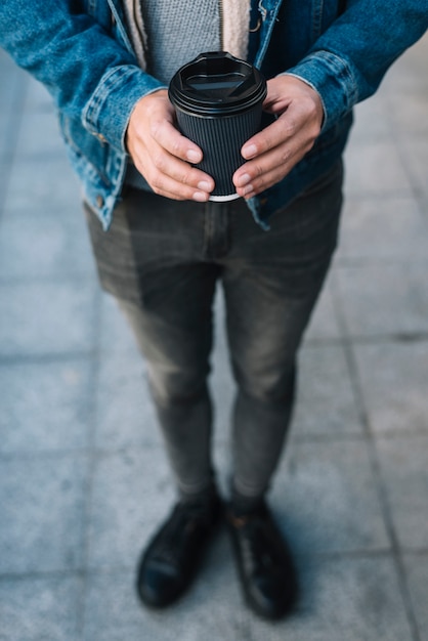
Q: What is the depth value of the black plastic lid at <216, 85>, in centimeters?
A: About 102.6 centimeters.
